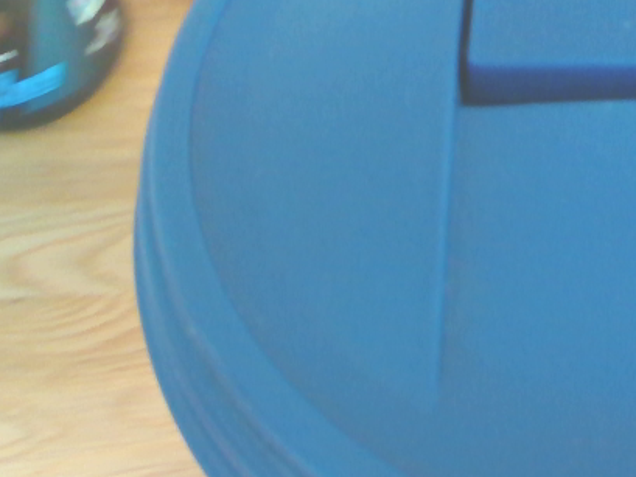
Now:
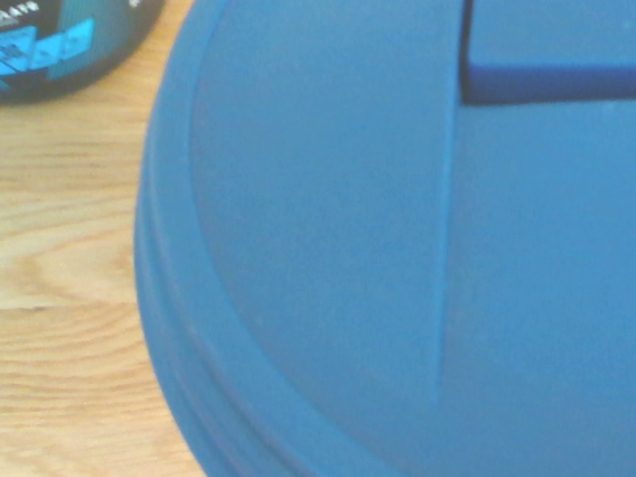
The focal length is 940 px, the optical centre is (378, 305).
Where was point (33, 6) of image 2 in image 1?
[12, 55]
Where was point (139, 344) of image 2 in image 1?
[106, 328]
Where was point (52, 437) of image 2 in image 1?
[30, 400]
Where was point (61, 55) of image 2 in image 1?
[36, 93]
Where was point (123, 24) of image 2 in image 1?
[86, 67]
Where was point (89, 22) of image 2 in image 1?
[60, 65]
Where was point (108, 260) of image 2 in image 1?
[76, 259]
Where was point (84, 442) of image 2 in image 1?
[56, 403]
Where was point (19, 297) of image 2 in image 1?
[5, 290]
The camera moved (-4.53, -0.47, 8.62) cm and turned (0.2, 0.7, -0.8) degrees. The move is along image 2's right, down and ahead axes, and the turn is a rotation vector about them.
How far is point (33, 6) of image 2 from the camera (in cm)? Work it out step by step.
Same point in image 1: (12, 55)
Lens distortion: small
Without the rotation = (12, 55) rotated by (-0.2, -0.7, 0.8) degrees = (3, 52)
Shift in y = 52 − 6 = 46 px
Pixels from centre = 52 − 305 = -253 px
Depth = (focal length × move down − pixels from centre × move ahead) / shift = (940 × (-0.47) − (-253) × 8.62) / 46 = (-441.8 − (-2180.86)) / 46 = 1739.06 / 46 = 37.8 cm
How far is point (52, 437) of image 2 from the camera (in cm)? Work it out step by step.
Same point in image 1: (30, 400)
Lens distortion: small
Without the rotation = (30, 400) rotated by (-0.2, -0.7, 0.8) degrees = (15, 399)
Shift in y = 399 − 437 = -38 px
Pixels from centre = 399 − 305 = 94 px
Depth = (focal length × move down − pixels from centre × move ahead) / shift = (940 × (-0.47) − 94 × 8.62) / (-38) = (-441.8 − 810.28) / (-38) = -1252.08 / (-38) = 32.9 cm
